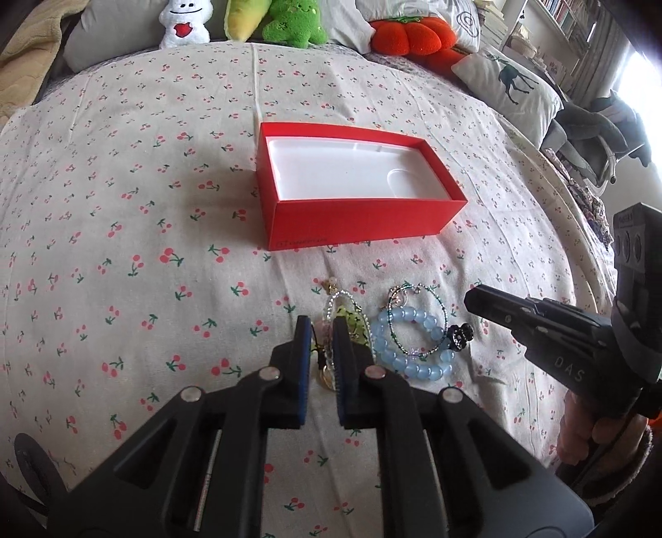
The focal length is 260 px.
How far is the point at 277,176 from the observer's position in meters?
0.18

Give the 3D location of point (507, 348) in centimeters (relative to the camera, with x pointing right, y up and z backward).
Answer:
(18.1, -8.5, -18.6)

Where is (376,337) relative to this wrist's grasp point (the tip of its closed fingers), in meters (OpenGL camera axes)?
(0.042, -0.021, -0.048)

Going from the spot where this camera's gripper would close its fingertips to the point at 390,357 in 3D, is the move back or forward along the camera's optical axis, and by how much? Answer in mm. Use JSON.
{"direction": "forward", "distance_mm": 40}

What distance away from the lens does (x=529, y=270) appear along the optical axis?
264mm

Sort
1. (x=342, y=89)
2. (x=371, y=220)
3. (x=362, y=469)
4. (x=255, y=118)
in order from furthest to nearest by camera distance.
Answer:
(x=342, y=89) → (x=255, y=118) → (x=371, y=220) → (x=362, y=469)

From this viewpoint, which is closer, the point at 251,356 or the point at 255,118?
the point at 251,356

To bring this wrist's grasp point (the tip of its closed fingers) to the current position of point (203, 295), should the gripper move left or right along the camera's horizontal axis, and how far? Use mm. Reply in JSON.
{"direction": "left", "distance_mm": 78}

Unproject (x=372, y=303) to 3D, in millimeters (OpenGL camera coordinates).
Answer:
(40, -33, -191)

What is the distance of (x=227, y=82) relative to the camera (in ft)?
0.92

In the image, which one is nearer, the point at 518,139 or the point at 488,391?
the point at 488,391

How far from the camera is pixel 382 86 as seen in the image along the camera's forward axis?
370mm

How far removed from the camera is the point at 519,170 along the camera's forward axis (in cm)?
42.3

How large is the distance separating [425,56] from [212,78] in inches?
29.86

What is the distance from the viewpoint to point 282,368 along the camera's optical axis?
83 millimetres

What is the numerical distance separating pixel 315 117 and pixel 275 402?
1.006 ft

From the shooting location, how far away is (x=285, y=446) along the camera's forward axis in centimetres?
12.2

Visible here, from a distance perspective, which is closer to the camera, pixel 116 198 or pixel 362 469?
pixel 362 469

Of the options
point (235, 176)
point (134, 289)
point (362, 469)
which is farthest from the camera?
point (235, 176)

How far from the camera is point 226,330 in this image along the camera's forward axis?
151 mm

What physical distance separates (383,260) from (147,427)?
202 millimetres

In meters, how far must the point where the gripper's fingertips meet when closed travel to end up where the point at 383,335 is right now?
0.07

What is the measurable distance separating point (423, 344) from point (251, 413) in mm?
161

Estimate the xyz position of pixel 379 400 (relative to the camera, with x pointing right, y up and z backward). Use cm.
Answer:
(1.8, -4.2, -6.8)

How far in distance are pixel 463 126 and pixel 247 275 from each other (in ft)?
1.70

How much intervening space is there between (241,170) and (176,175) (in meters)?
0.06

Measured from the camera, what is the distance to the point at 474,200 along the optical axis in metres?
0.30
